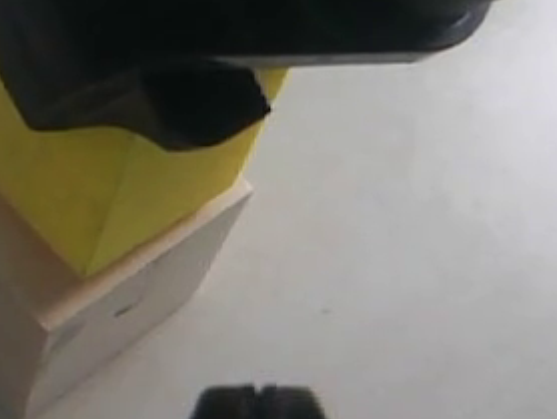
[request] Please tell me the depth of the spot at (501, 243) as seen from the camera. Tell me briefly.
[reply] I'd estimate 42.0 centimeters.
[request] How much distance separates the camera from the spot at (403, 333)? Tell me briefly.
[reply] Somewhere near 38.4 centimeters.
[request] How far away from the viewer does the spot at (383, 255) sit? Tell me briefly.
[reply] Roughly 39.9 centimeters from the viewpoint.
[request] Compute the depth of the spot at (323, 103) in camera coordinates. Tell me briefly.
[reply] That's 42.9 centimeters.
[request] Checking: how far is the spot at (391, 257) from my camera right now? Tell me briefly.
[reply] Roughly 40.0 centimeters from the viewpoint.
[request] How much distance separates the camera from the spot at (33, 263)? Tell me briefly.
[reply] 26.7 centimeters from the camera.
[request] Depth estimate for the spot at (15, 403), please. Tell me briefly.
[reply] Roughly 31.3 centimeters.
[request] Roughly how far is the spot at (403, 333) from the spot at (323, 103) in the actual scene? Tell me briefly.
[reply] About 10.9 centimeters apart.
